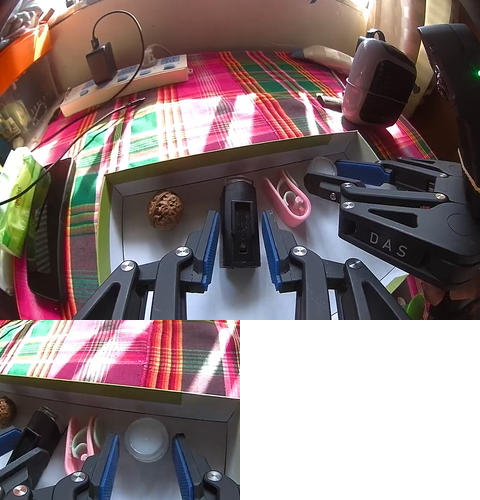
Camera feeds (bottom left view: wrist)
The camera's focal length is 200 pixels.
[INFO] width across the small translucent round plastic cap at (146, 443): 2.8 centimetres
[INFO] the small translucent round plastic cap at (146, 443) depth (from camera): 11.5 centimetres
